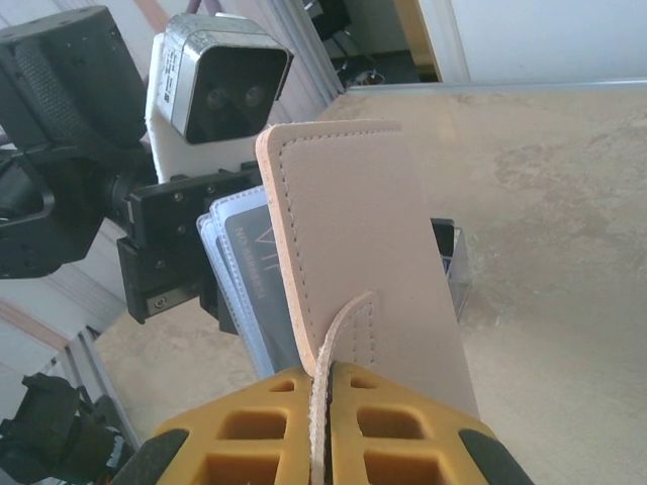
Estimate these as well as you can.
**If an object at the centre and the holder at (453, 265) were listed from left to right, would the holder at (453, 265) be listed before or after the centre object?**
after

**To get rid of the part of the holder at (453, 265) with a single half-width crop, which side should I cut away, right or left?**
right

